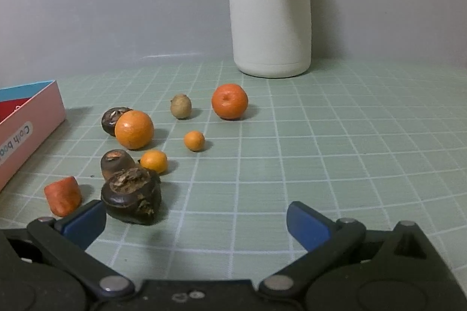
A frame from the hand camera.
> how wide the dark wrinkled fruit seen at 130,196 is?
approx. 4.2 centimetres
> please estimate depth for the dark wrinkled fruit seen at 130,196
approx. 17.5 centimetres
